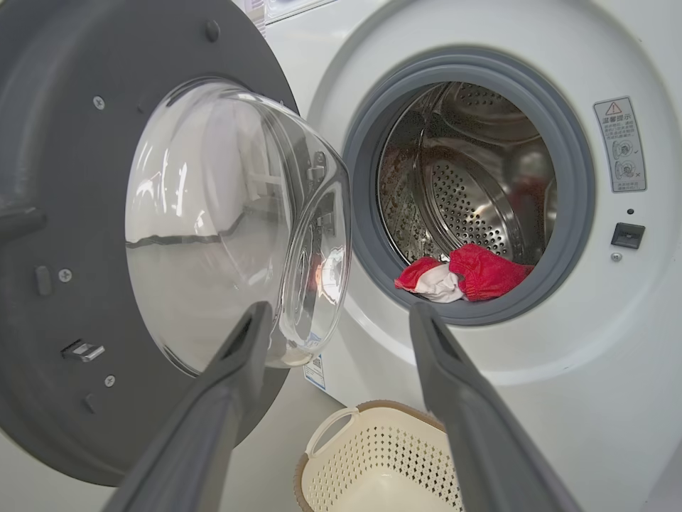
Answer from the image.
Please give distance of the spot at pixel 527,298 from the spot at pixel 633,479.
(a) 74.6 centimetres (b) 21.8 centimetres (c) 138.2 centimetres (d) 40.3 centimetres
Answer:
(b) 21.8 centimetres
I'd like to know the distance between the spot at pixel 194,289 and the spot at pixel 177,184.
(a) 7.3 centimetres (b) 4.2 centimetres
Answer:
(a) 7.3 centimetres
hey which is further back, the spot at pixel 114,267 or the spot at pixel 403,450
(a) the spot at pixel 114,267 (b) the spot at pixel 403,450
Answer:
(b) the spot at pixel 403,450
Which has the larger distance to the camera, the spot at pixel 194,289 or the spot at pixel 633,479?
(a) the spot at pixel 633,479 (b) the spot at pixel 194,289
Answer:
(a) the spot at pixel 633,479
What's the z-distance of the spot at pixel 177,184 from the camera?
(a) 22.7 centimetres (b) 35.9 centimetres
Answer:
(a) 22.7 centimetres
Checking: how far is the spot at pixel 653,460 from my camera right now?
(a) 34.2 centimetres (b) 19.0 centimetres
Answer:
(a) 34.2 centimetres
